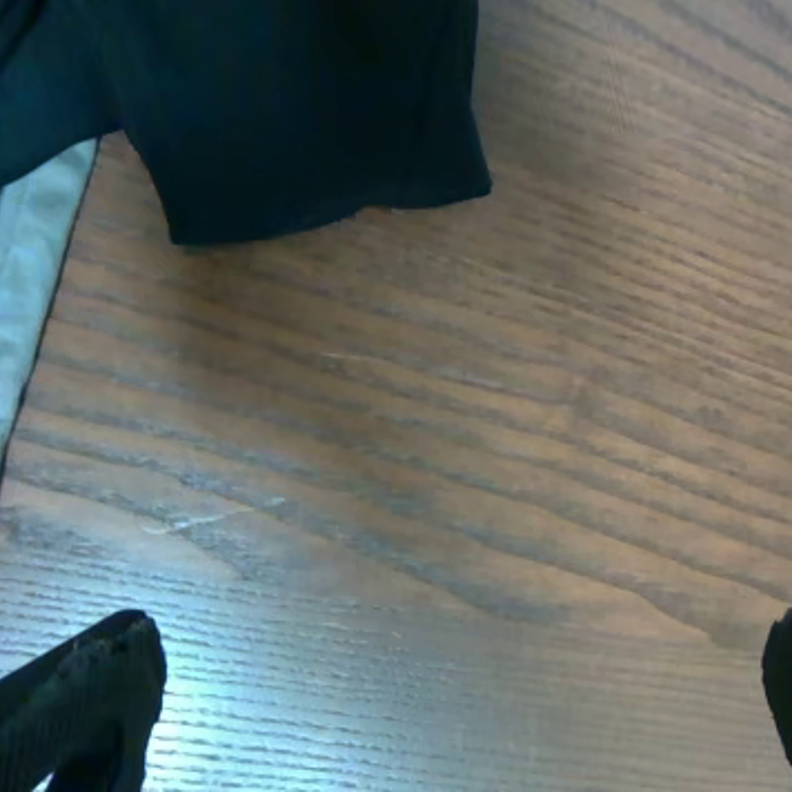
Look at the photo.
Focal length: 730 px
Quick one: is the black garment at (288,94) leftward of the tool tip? yes
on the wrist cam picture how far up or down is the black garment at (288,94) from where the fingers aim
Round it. 6 cm up
